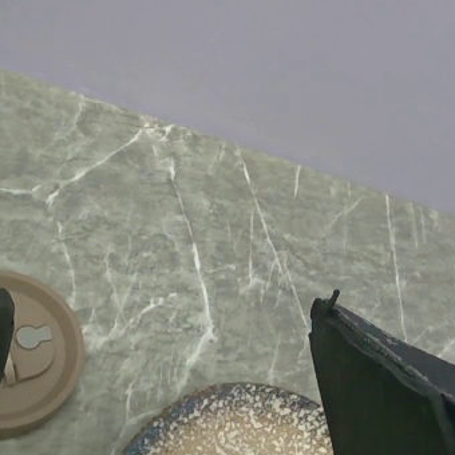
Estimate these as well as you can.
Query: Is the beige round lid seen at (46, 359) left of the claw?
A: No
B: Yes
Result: B
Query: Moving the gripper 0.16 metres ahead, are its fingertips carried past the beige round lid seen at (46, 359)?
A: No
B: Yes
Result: B
